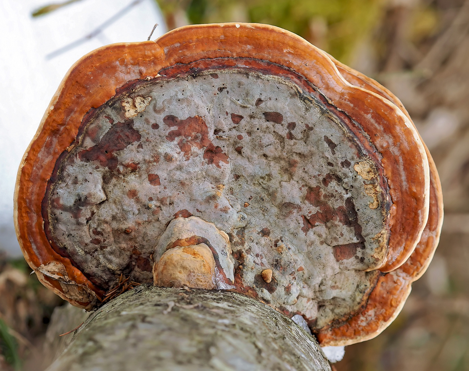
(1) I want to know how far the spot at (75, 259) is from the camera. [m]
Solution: The camera is 0.210 m from the spot at (75, 259).
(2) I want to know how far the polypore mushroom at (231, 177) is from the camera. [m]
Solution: The camera is 0.206 m from the polypore mushroom at (231, 177).
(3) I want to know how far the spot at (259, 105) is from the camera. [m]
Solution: The camera is 0.189 m from the spot at (259, 105).
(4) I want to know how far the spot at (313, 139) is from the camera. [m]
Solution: The camera is 0.191 m from the spot at (313, 139).
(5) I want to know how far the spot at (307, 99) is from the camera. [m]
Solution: The camera is 0.186 m from the spot at (307, 99).
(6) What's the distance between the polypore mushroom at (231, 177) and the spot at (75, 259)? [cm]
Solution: Straight line: 7.7 cm.
